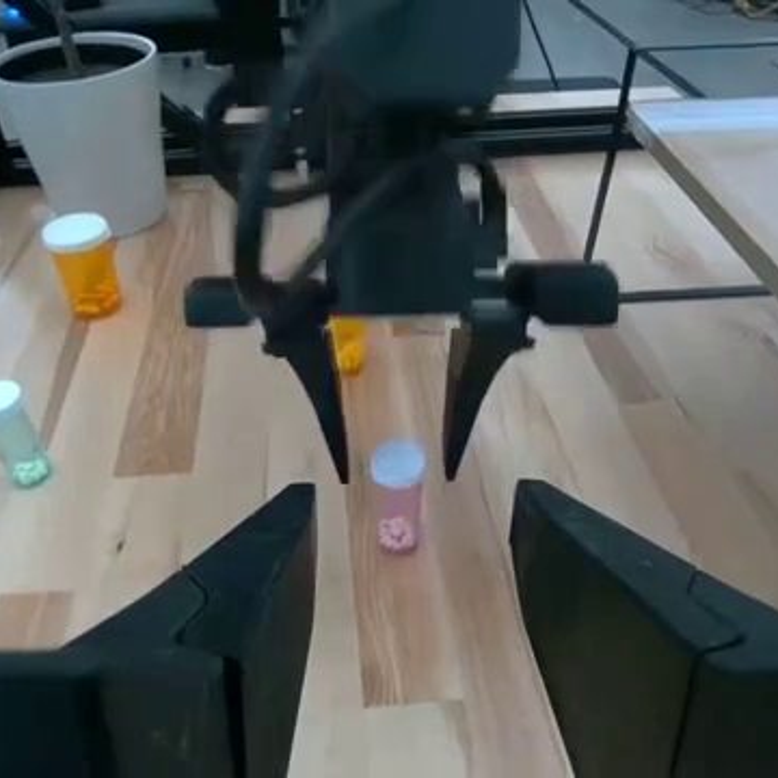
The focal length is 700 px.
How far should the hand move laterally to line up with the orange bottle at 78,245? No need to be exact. About 20 centimeters to the left.
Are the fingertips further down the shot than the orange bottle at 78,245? Yep.
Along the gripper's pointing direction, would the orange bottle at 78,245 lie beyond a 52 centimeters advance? nope
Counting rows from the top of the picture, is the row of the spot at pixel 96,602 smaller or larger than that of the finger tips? The row number is larger for the spot at pixel 96,602.
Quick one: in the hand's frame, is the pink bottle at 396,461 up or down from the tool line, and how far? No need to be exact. It's 9 centimeters down in the gripper's frame.
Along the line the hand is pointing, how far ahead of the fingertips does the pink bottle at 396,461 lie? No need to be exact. About 20 centimeters.
